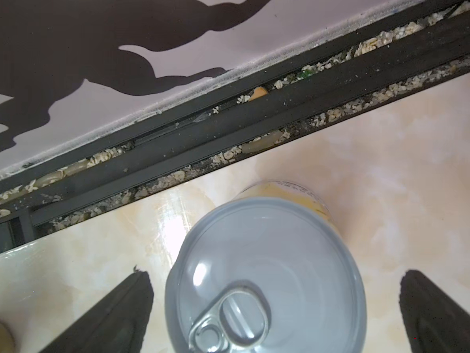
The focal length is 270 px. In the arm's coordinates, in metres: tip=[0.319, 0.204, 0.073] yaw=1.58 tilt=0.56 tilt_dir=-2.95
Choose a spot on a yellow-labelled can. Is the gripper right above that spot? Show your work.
Yellow-labelled can: at (264, 293)
Going straight down, the gripper lands at: (271, 284)
Offset right in the picture ≈ -0.003 m
Offset up in the picture ≈ -0.003 m
Picture right, in the arm's axes = (cos(yaw), sin(yaw)) = (cos(1.58), sin(1.58)) = (-0.009, 1.000)
Picture up, in the arm's axes = (-sin(yaw), cos(yaw)) = (-1.000, -0.009)
Move = offset right × picture right + offset up × picture up = -0.003 × (-0.009, 1.000) + (-0.003) × (-1.000, -0.009) = (0.003, -0.003) m
Goal = tip + move = (0.319, 0.204) + (0.003, -0.003) = (0.322, 0.201) m
Length of the move = √(0.003² + (-0.003)²) = 0.004 m
Lined up (within 0.02 m)? 0.004 < 0.02, so yes
